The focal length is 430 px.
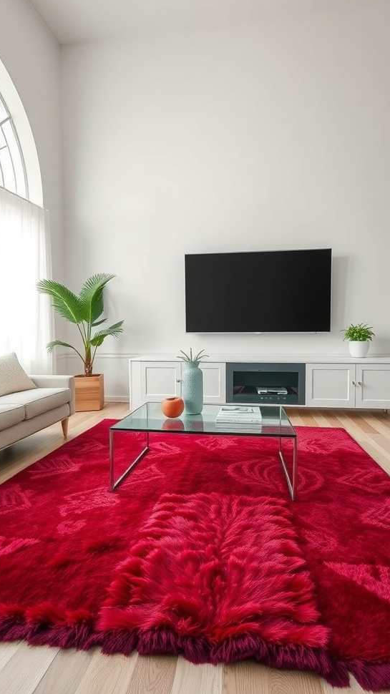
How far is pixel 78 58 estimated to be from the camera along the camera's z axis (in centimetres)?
486

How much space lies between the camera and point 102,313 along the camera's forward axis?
4.87m

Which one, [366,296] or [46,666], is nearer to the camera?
[46,666]

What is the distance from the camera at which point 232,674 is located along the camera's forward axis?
1098mm

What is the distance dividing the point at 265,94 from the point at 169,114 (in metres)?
1.05

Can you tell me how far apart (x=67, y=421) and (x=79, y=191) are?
285 centimetres

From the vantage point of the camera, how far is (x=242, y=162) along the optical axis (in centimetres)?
460

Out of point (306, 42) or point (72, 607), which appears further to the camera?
point (306, 42)

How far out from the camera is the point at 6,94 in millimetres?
4150

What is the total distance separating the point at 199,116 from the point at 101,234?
1.67 meters

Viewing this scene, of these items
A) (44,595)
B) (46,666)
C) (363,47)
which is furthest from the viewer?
(363,47)

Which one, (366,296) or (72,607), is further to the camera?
(366,296)

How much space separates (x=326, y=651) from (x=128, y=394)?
3.98m

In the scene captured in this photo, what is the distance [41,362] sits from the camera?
174 inches

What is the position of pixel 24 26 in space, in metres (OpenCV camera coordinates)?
(-1.67, -3.14, 4.19)

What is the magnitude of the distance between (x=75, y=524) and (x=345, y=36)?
5.12 m

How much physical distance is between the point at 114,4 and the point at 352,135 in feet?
9.00

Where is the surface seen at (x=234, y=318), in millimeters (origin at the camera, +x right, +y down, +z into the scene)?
(421, -311, 4590)

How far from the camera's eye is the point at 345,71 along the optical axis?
4.41 meters

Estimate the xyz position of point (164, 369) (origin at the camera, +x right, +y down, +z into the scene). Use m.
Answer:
(-0.31, 0.23, 4.33)

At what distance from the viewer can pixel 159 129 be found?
473 cm

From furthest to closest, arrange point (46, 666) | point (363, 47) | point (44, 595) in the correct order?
point (363, 47) > point (44, 595) > point (46, 666)

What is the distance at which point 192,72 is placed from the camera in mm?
4644
